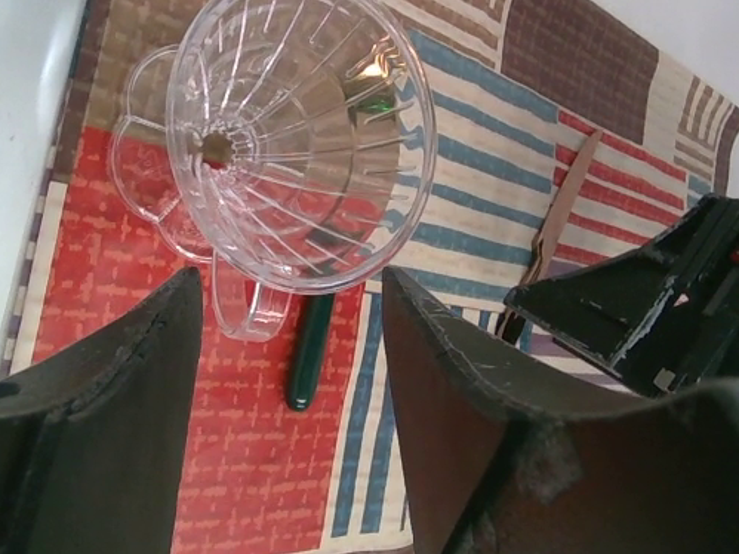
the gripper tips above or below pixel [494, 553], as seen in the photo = above
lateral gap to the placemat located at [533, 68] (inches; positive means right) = 6.4
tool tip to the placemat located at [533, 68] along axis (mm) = 238
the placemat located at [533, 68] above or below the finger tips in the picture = above
